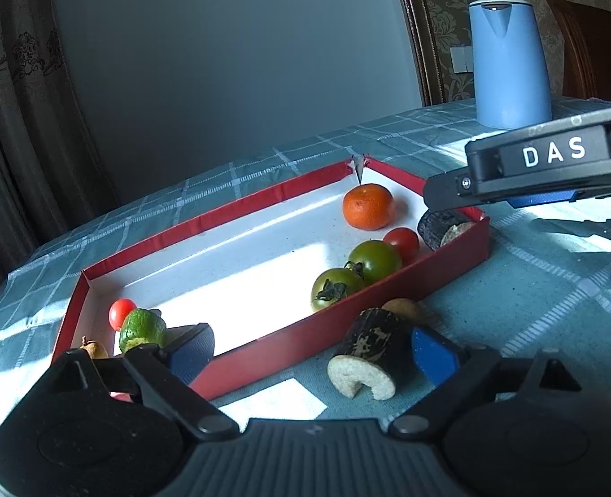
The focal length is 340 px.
**Pixel <340, 126> is how far from the camera? In inches, please. No need to be exact.**
44

**Is pixel <517, 125> out past 35 inches from the camera? (Y/N)**
N

**Between pixel <377, 116> and pixel <238, 72>, what's the distance? In inches, please. No need to be exact.**
20

**Say the depth of pixel <274, 326>. In inches, please. No need to be exact.**
8

**Which one is deeper in the image, pixel <541, 157> or pixel <238, 72>?**
pixel <238, 72>

**What depth would a depth sensor at the camera report for pixel <299, 43>? In inches, please. No need to be exact.**
38

